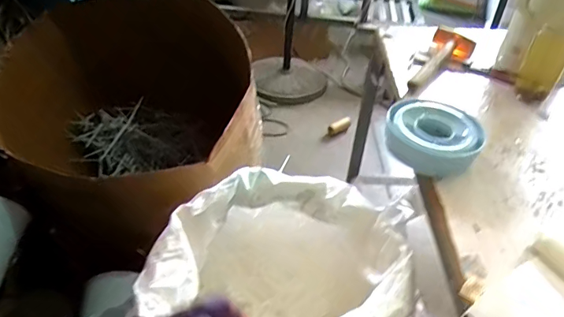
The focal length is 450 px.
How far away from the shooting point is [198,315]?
0.331 m

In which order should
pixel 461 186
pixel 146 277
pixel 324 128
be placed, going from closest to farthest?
pixel 146 277, pixel 461 186, pixel 324 128

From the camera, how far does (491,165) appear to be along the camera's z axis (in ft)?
2.420

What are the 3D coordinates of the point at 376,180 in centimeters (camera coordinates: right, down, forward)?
(29.2, 6.7, 139.1)

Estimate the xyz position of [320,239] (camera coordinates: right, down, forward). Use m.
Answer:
(0.063, 0.133, 0.740)

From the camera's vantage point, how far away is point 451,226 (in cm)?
62.1

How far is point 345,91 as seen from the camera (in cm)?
205.7

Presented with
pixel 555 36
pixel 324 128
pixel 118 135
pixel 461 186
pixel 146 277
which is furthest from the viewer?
pixel 324 128

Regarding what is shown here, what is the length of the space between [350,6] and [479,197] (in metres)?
2.057

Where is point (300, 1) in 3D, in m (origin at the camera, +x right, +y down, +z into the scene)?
(0.080, -0.680, 1.943)

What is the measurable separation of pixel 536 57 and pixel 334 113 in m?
1.089

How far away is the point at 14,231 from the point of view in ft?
2.816

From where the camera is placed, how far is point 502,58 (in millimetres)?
998

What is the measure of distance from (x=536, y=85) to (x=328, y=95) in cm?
114.7

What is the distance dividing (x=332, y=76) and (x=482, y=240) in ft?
5.126

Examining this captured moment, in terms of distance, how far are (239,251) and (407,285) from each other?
0.281m

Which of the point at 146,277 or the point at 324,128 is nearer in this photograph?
the point at 146,277

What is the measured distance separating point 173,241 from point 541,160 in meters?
0.608

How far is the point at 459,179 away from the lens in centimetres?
70.6

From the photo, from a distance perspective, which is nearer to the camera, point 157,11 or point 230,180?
point 230,180

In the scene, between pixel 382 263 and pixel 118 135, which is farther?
pixel 118 135

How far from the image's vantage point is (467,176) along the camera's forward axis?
0.712 metres

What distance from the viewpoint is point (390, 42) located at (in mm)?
1055
